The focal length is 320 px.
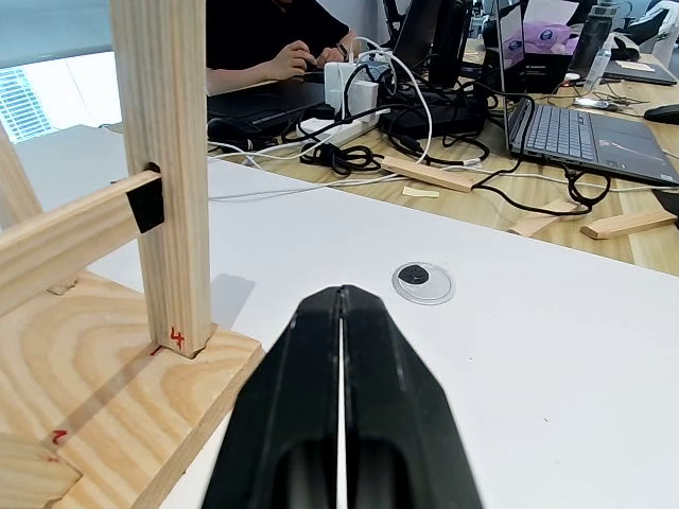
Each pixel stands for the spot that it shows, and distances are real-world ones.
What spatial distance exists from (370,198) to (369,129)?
0.909 feet

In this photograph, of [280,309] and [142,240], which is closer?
[142,240]

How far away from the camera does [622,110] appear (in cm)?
78.1

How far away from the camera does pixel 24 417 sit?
18.0 centimetres

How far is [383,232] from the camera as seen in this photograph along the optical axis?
361 millimetres

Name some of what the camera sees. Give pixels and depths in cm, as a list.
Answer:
- laptop [572, 127]: 62.4 cm

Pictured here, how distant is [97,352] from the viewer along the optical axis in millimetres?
212

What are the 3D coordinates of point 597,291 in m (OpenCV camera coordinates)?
(0.235, 0.016, 0.293)

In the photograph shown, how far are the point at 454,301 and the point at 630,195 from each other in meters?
0.37

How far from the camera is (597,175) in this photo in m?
0.49

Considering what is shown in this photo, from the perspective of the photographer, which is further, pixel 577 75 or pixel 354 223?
pixel 577 75

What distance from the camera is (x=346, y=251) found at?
1.101 feet

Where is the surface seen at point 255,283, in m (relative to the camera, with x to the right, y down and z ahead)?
(-0.078, 0.010, 0.299)

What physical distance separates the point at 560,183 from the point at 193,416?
0.55 metres

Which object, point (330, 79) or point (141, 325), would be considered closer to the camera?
point (141, 325)

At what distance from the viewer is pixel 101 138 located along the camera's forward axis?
0.58 m

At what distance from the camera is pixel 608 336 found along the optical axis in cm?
25.4

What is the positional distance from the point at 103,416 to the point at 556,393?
28.2cm
